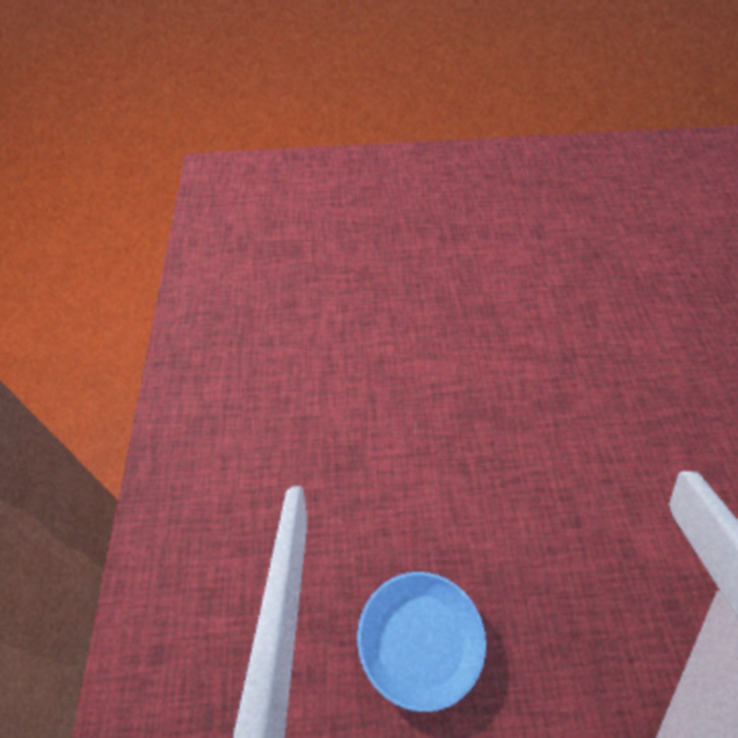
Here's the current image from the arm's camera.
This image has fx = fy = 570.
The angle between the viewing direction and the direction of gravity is 35 degrees.
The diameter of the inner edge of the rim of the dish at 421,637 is 5.7 cm.
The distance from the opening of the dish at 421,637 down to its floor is 0.9 cm.
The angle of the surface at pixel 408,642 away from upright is 90 degrees.
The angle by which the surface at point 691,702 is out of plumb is 0 degrees.
